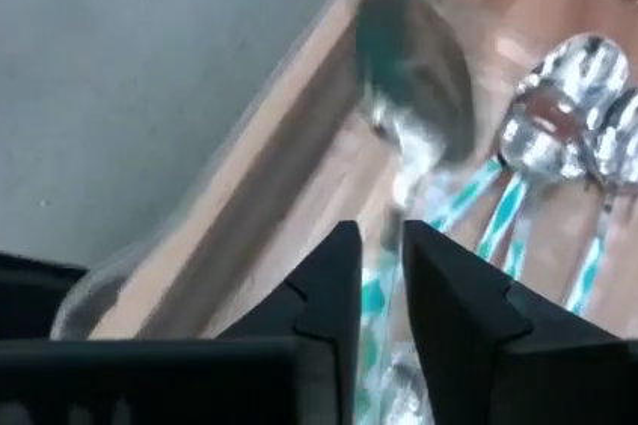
How far in front of the end effector tip, along its axis, is the spoon at (x=631, y=145)? roughly 4.6 in
What left-right shift would put the TCP in line with the spoon at (x=631, y=145)? right 4.9 in
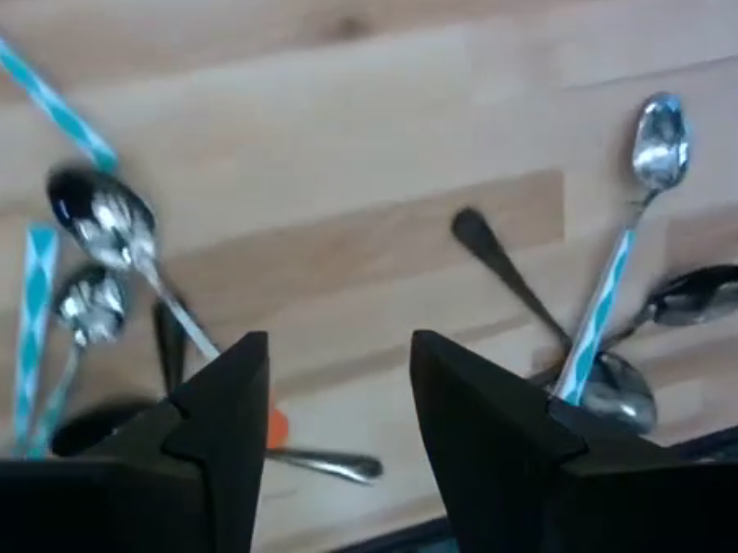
How far in front of the end effector tip, along its axis, is the thin spoon handle at (x=347, y=465)? roughly 7.2 in
What left-right shift would put the TCP in line with the thin spoon handle at (x=347, y=465)? right 1.0 in
